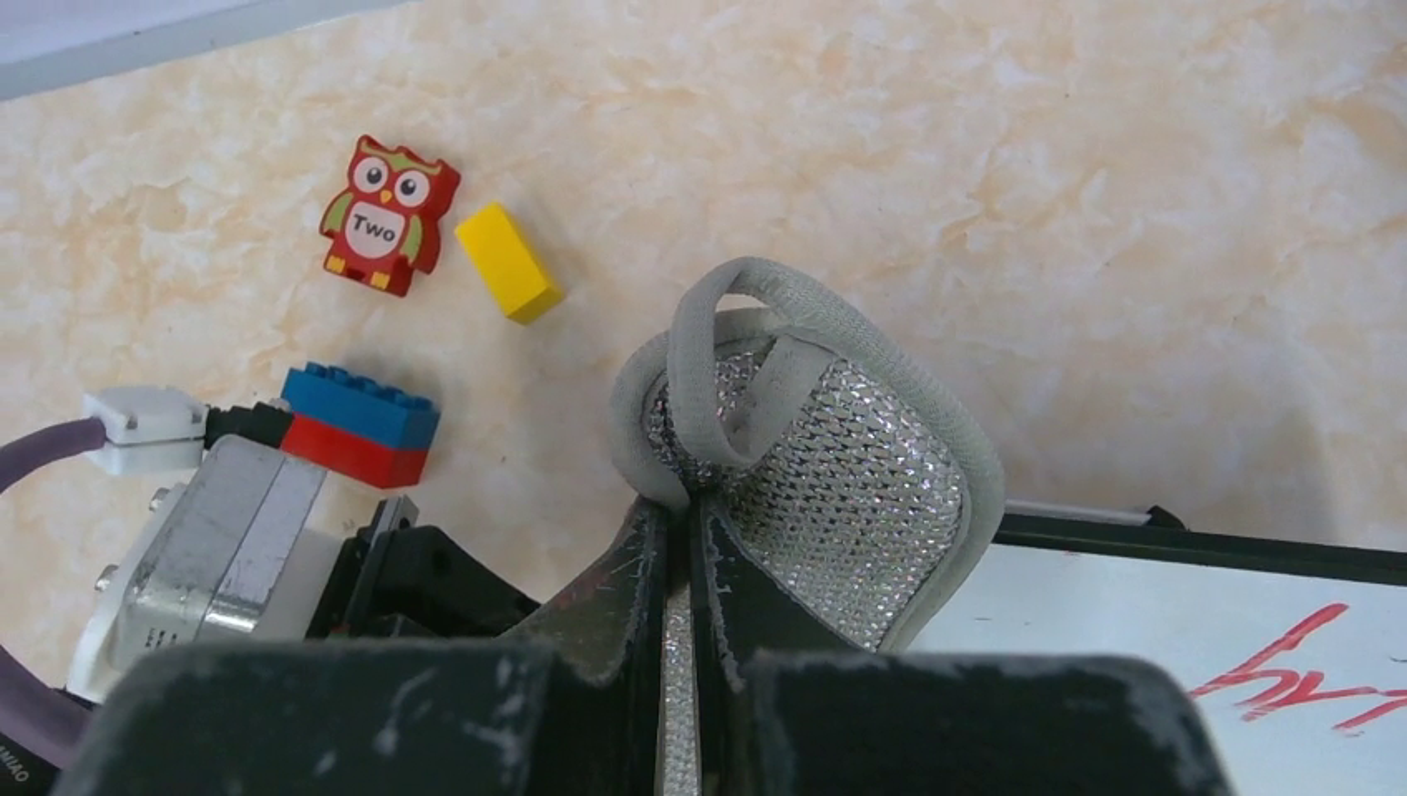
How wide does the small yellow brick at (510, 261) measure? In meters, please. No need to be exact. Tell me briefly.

Width-wise, the small yellow brick at (510, 261) comes in at 0.03 m.

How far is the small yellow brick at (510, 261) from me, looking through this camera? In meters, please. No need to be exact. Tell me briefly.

Looking through the camera, the small yellow brick at (510, 261) is about 0.33 m away.

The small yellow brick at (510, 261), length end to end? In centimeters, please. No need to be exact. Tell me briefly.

The longest side of the small yellow brick at (510, 261) is approximately 5 cm.

